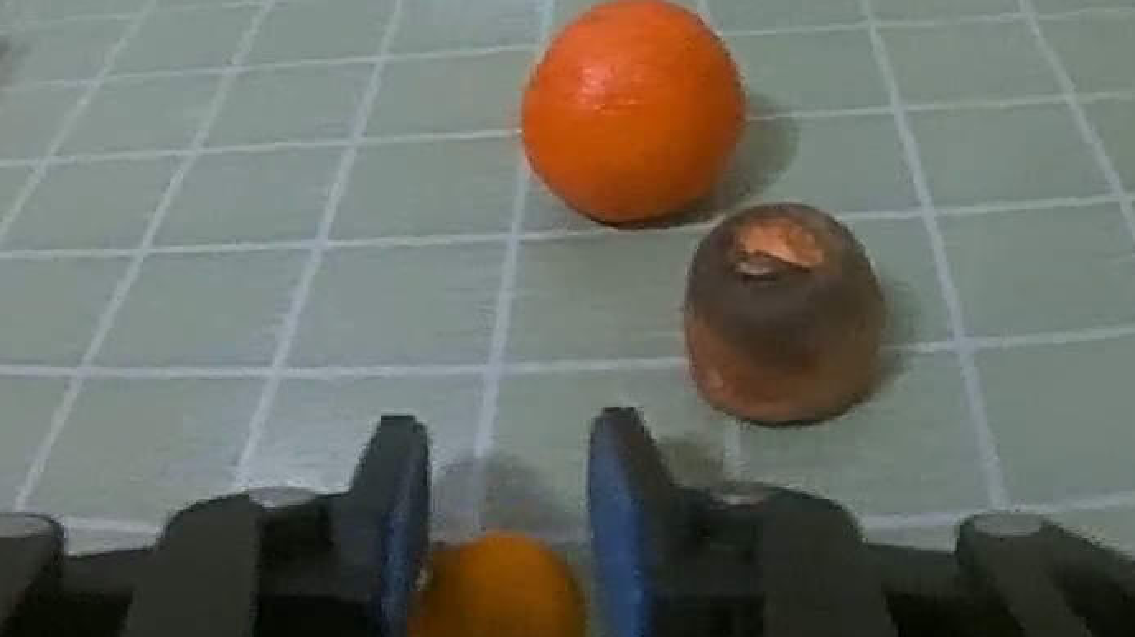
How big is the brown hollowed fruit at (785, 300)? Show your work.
Physical size ≈ 3.1 cm
Endpoints: (785, 203), (785, 425)
Apparent size = 425 - 203 = 222 px
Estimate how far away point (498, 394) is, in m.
0.186
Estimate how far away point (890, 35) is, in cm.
25.5
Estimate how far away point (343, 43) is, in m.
0.285
